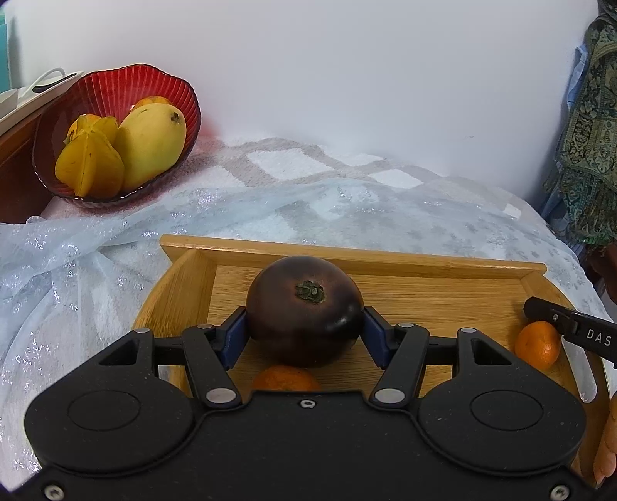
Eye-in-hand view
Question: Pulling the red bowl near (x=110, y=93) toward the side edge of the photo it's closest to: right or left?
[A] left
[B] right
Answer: A

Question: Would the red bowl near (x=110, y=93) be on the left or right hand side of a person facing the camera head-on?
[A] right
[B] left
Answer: A

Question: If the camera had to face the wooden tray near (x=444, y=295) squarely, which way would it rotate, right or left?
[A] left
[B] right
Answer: B

